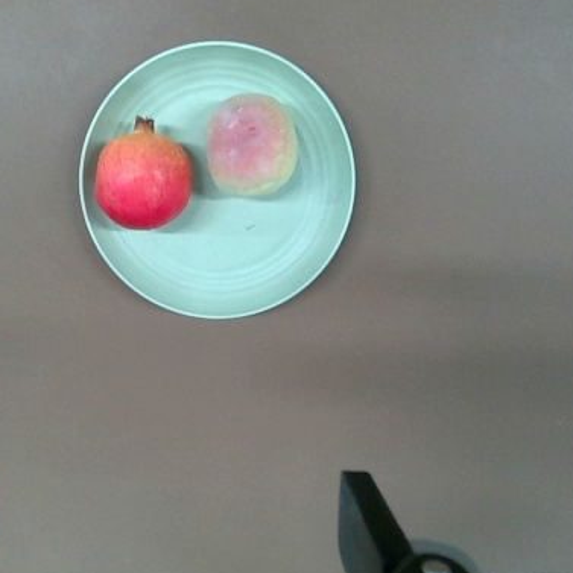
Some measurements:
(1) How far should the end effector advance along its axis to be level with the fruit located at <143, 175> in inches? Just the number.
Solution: 10.9
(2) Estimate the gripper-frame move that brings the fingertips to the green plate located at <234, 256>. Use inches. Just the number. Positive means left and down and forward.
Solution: -1.4, -1.2, 14.0
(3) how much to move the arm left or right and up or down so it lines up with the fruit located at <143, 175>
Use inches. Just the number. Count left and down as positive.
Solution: 1.4, -3.8
